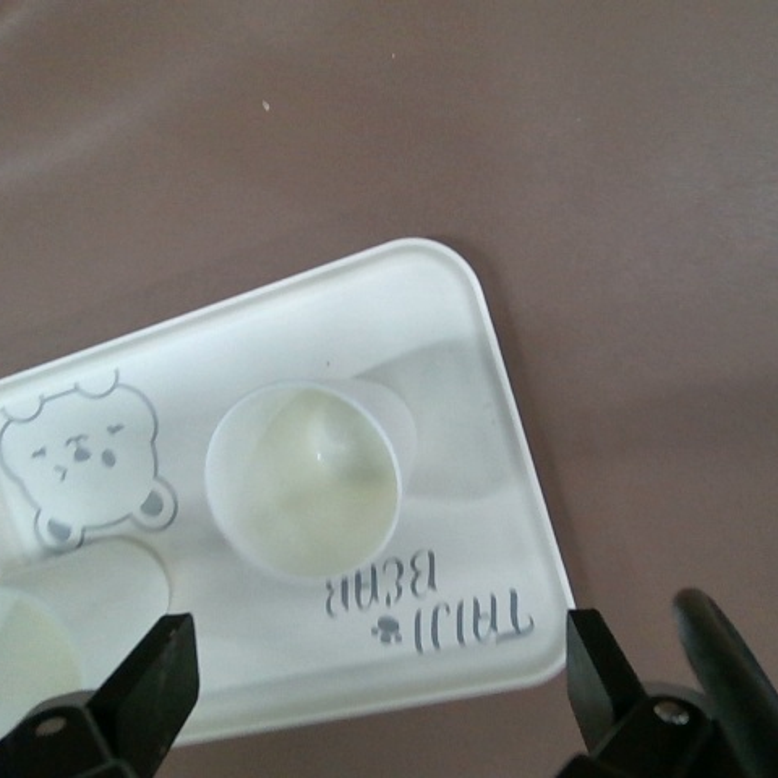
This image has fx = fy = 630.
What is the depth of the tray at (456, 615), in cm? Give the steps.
Real size: about 22.7 cm
Edge pixels: (197, 311), (318, 720)
Size in the image = sqrt((318 - 197)^2 + (720 - 311)^2) = 427 px
Distance = focal length * real size / size in the image = 630 * 22.7 / 427 = 33.5 cm
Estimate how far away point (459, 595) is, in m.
0.32
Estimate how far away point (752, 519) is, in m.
0.28
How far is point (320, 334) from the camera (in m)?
0.31
